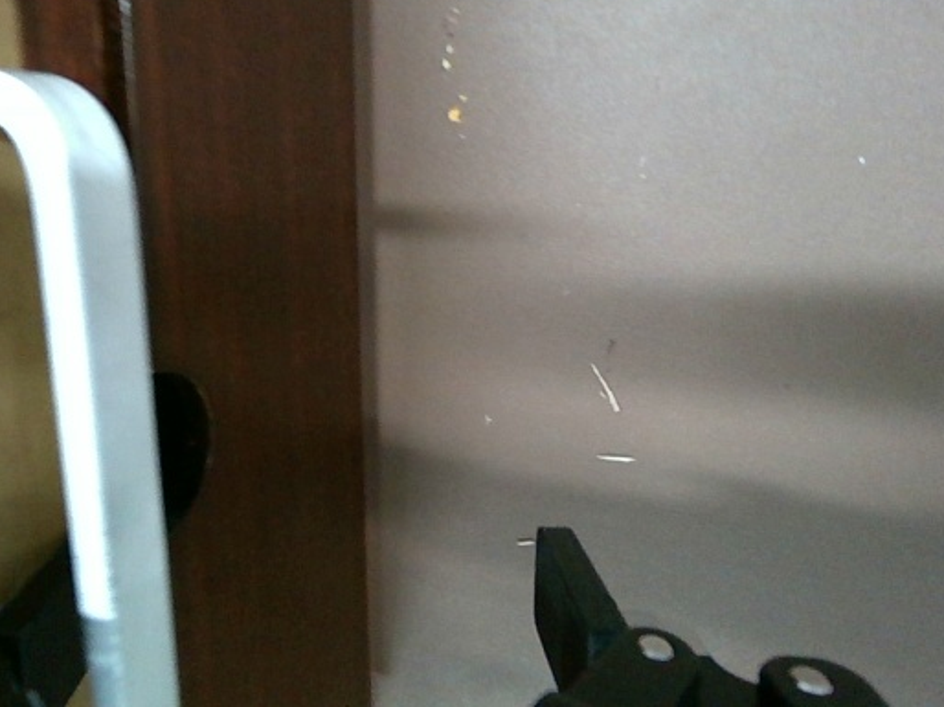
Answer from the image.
| TCP centering move for the white handle (centimeters; positive means right and down) | -3.5, -8.7 |
